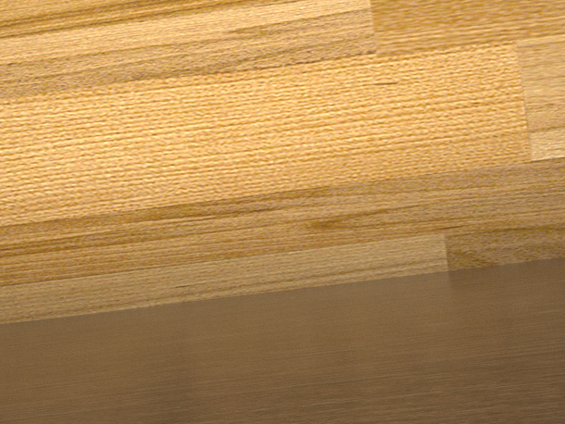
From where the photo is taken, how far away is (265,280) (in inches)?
49.3

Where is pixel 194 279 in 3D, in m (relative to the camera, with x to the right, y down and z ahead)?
(-0.14, 0.10, 1.25)

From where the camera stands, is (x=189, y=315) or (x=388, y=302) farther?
(x=189, y=315)

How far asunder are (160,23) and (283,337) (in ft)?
2.19

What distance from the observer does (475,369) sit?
52 cm

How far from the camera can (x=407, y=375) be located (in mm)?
528

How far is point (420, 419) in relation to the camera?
1.37ft

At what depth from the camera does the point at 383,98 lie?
1.25 m

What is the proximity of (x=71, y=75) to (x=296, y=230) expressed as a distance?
421 millimetres

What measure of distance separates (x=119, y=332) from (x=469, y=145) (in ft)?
2.01

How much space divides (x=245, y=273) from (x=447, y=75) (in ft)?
1.41

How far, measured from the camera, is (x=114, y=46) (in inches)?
49.4

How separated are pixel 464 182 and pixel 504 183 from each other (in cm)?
6

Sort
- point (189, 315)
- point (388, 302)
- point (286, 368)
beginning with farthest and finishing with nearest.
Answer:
point (189, 315)
point (388, 302)
point (286, 368)

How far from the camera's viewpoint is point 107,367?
700 mm

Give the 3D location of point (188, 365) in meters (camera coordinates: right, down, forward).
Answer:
(-0.08, 0.12, 0.67)

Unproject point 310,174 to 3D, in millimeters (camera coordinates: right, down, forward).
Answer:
(43, -57, 1253)

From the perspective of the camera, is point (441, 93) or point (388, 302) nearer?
point (388, 302)

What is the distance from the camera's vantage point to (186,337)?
33.0 inches

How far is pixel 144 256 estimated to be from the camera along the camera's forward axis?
1.25m

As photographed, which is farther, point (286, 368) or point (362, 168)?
point (362, 168)

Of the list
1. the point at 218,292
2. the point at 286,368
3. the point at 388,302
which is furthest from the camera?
the point at 218,292

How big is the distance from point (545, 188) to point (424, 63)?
263mm
